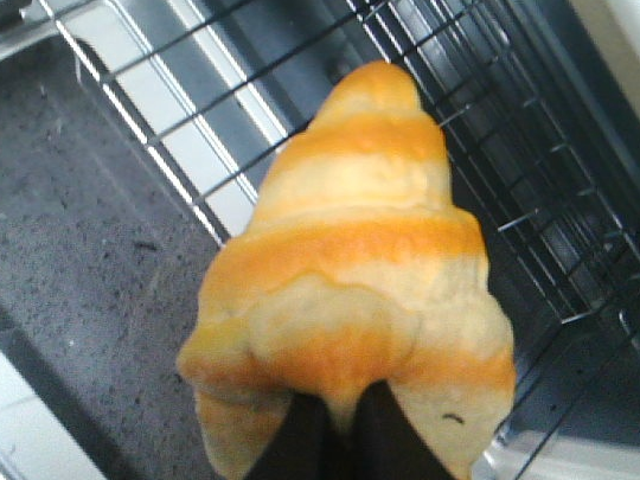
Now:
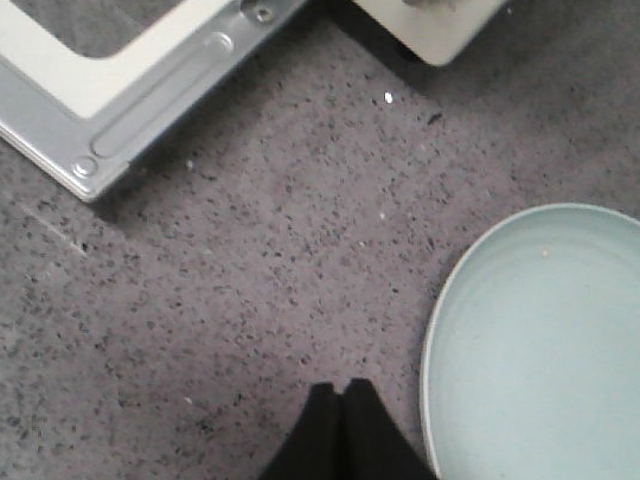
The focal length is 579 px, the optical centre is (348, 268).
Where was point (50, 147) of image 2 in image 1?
out of view
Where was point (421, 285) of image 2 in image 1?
out of view
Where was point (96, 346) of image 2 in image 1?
out of view
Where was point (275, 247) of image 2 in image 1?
out of view
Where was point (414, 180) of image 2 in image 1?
out of view
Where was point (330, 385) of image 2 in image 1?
on the gripper
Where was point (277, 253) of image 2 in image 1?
out of view
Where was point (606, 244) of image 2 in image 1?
out of view
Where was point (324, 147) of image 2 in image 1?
out of view
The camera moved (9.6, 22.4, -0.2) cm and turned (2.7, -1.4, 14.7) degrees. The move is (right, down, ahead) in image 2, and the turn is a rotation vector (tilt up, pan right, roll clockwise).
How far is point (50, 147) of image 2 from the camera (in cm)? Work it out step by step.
Same point in image 1: out of view, so can't triangulate
Estimated depth ≈ 19.9 cm
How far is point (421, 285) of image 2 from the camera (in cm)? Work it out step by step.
Same point in image 1: out of view, so can't triangulate
Estimated depth ≈ 27.5 cm
